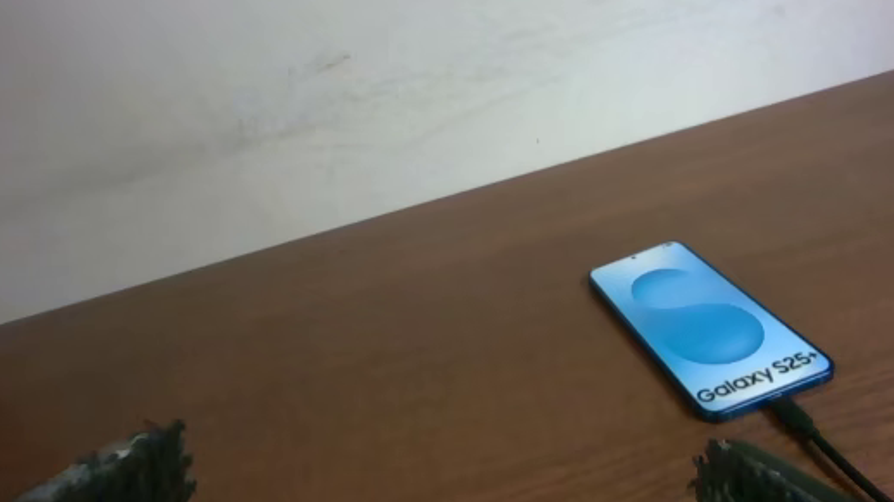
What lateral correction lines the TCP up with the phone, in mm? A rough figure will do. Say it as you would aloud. One hundred fifty-seven millimetres right.
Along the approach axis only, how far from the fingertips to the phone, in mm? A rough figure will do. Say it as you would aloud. One hundred eighty-six millimetres.
